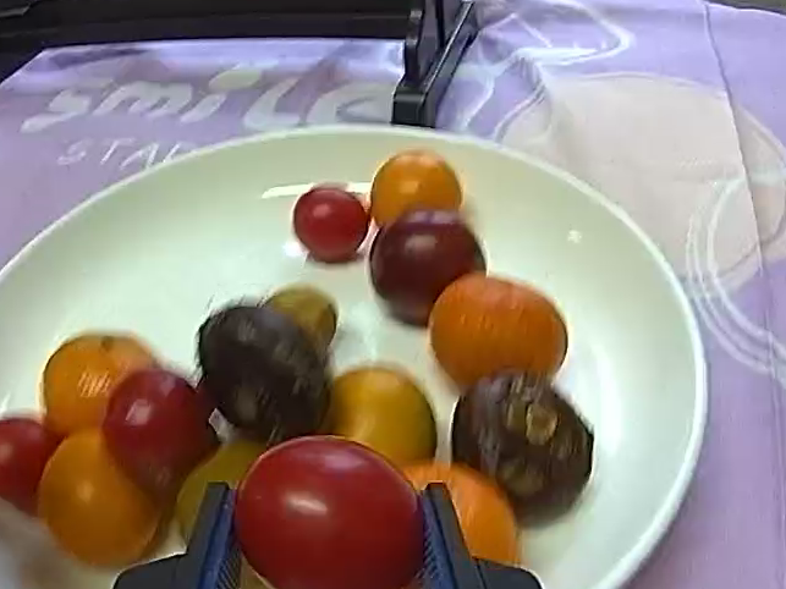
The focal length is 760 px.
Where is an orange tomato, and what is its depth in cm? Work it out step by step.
Location: (484, 324)
Edges: (429, 336), (562, 318)
Span in pixels = √((562 - 429)² + (336 - 318)²) = 134 px
True span ≈ 4.2 cm
Depth = focal length × true span / span in pixels = 760 × 4.2 / 134 = 23.8 cm
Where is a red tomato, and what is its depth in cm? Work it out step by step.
Location: (328, 522)
Edges: (235, 524), (421, 524)
Span in pixels = 421 - 235 = 186 px
True span ≈ 2.9 cm
Depth = focal length × true span / span in pixels = 760 × 2.9 / 186 = 11.8 cm
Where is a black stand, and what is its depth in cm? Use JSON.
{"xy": [9, 26], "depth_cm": 50.5}
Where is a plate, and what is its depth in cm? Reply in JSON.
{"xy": [192, 236], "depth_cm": 32.1}
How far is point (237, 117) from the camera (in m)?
0.41
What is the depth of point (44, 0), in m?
0.48
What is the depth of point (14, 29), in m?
0.51
